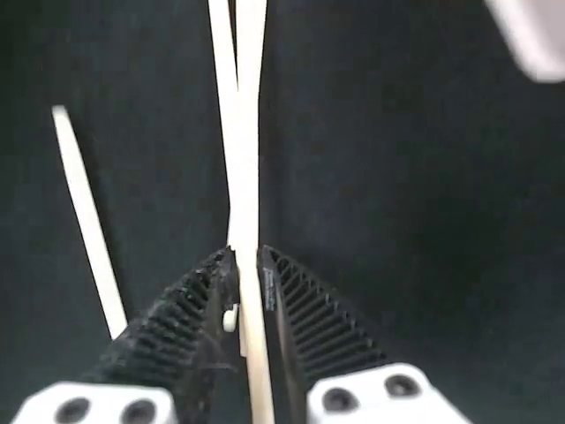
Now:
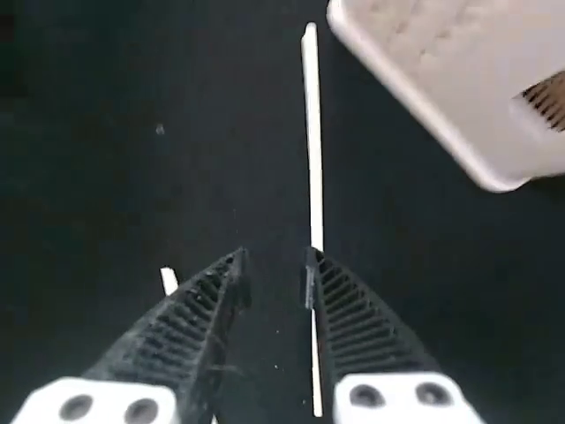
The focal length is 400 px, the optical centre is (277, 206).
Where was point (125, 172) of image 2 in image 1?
out of view
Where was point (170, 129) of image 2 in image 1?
out of view
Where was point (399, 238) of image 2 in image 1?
[412, 132]
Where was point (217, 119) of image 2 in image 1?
out of view
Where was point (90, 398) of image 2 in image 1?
on the gripper
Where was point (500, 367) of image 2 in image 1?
[494, 312]
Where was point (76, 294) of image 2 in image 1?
out of view
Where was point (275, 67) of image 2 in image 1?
out of view
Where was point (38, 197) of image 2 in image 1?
out of view
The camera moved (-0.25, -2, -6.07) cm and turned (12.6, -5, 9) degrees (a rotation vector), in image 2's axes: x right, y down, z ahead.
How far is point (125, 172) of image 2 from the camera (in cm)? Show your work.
Same point in image 1: out of view, so can't triangulate
Depth by eye ≈ 19.9 cm
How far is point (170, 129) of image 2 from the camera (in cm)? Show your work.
Same point in image 1: out of view, so can't triangulate
Depth by eye ≈ 20.3 cm
